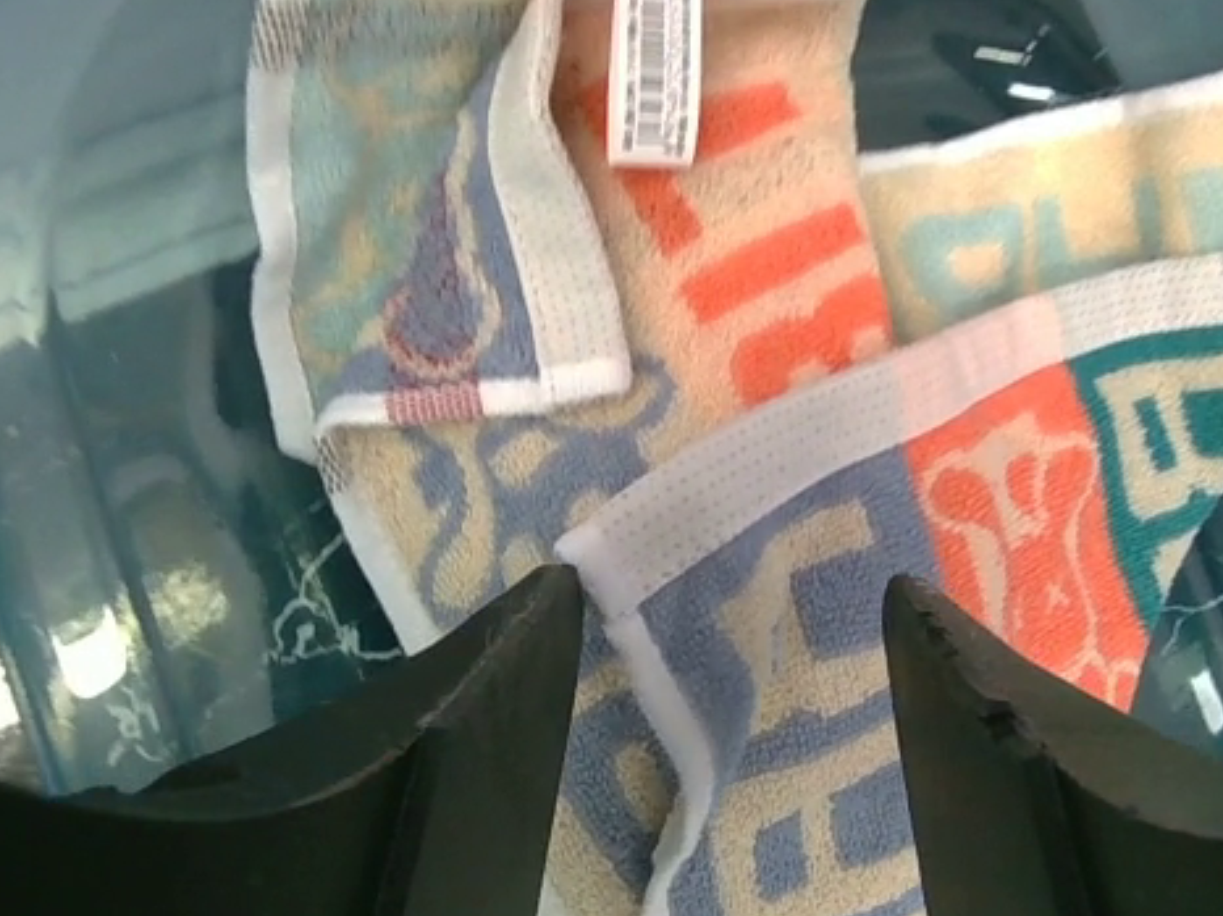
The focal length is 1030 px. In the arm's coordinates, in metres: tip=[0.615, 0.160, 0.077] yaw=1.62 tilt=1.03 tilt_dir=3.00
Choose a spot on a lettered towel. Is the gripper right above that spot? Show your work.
Lettered towel: pixel (767, 520)
Spot straight below the gripper: (706, 609)
Offset right in the picture ≈ 0.010 m
Offset up in the picture ≈ 0.015 m
Picture right, in the arm's axes = (cos(yaw), sin(yaw)) = (cos(1.62), sin(1.62)) = (-0.049, 0.999)
Picture up, in the arm's axes = (-sin(yaw), cos(yaw)) = (-0.999, -0.049)
Move = offset right × picture right + offset up × picture up = 0.010 × (-0.049, 0.999) + 0.015 × (-0.999, -0.049) = (-0.015, 0.009) m
Goal = tip + move = (0.615, 0.160) + (-0.015, 0.009) = (0.600, 0.169) m
Distance to move = √((-0.015)² + 0.009²) = 0.017 m
Lined up (within 0.02 m)? 0.017 < 0.02, so yes
